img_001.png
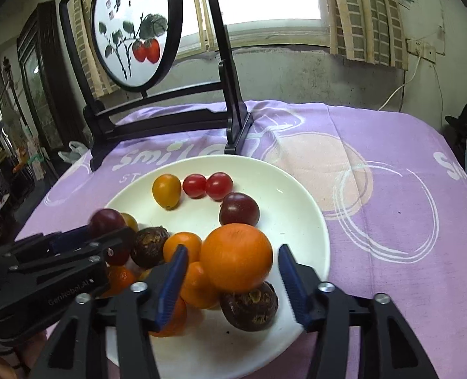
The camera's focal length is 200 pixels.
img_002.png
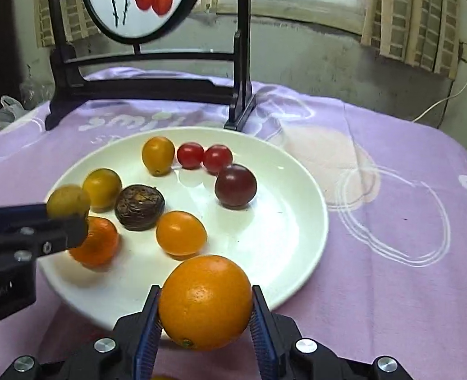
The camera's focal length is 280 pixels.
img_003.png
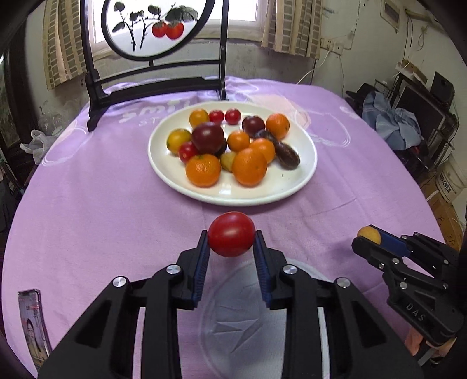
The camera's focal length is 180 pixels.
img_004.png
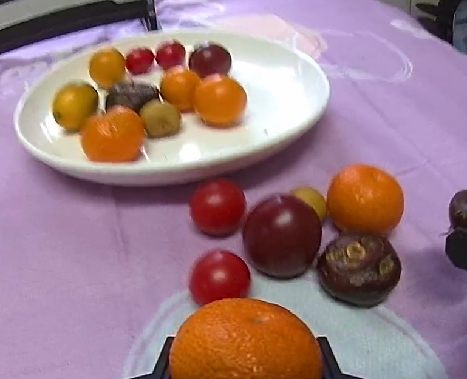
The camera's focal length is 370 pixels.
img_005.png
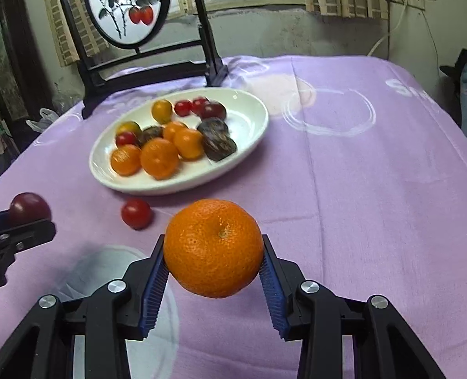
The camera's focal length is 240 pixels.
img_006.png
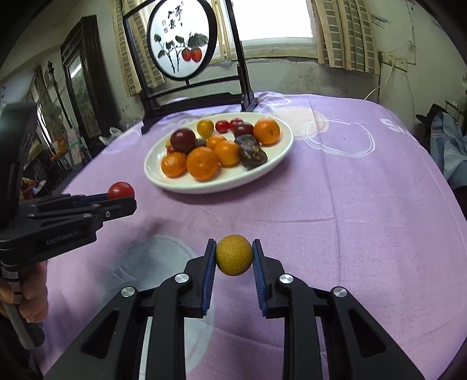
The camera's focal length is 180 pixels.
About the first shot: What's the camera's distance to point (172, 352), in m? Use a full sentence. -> Along the camera's viewing axis, point (172, 352) is 0.114 metres out.
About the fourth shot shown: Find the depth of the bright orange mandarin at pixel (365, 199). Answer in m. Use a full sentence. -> The range from the camera to the bright orange mandarin at pixel (365, 199) is 0.194 metres.
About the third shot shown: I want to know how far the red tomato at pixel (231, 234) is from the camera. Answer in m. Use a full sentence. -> The distance between the lens and the red tomato at pixel (231, 234) is 0.106 metres.
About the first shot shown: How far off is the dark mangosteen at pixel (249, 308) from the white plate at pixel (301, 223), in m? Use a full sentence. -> The 3D distance between the white plate at pixel (301, 223) and the dark mangosteen at pixel (249, 308) comes to 0.095 metres.
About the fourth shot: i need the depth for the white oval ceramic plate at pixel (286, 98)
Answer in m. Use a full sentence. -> Measured from the camera, the white oval ceramic plate at pixel (286, 98) is 0.314 metres away.
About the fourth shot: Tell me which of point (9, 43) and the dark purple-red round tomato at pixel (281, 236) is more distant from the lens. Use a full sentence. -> Ranking point (9, 43) and the dark purple-red round tomato at pixel (281, 236) by depth, the farther comes out as point (9, 43).
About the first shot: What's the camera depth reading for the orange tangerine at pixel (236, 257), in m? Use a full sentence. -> The estimated depth of the orange tangerine at pixel (236, 257) from the camera is 0.111 metres.
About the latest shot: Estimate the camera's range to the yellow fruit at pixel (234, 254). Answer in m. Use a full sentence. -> The scene depth at the yellow fruit at pixel (234, 254) is 0.105 metres.
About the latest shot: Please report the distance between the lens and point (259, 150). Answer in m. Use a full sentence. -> From where the picture was taken, point (259, 150) is about 0.244 metres away.
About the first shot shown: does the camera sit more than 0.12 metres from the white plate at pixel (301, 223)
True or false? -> True.
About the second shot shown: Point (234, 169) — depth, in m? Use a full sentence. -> Relative to the camera, point (234, 169) sits at a depth of 0.252 metres.
